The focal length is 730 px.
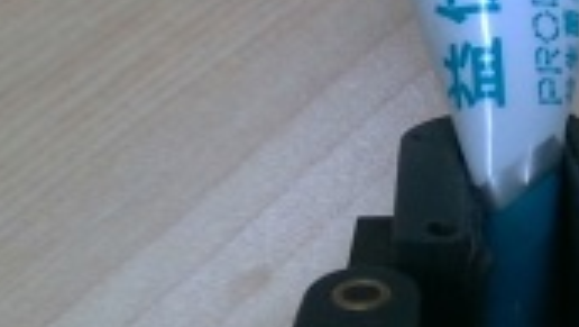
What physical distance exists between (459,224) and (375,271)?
10 millimetres

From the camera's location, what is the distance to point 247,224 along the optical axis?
0.15 metres

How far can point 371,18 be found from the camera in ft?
0.49

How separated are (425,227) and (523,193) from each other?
15mm

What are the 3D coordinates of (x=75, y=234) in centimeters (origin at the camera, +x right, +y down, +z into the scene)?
(-4.2, 1.4, 16.1)

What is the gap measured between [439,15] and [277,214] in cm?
7.7

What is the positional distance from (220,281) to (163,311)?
0.043 ft

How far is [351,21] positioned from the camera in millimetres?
150

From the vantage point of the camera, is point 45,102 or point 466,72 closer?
point 466,72

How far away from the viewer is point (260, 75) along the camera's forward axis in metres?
0.15

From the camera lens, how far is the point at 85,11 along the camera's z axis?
0.16 meters

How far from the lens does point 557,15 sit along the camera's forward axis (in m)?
0.08

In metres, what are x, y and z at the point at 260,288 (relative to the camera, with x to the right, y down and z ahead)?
(-0.005, 0.025, 0.151)

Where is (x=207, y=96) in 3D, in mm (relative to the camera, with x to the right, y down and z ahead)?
(-16, -14, 157)

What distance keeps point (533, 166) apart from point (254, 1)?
8.7 centimetres

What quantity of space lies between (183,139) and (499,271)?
8.6 cm

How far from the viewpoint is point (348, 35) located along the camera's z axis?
15.0cm

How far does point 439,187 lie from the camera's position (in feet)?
0.28

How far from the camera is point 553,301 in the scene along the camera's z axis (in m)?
0.09

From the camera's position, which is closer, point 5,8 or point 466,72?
point 466,72
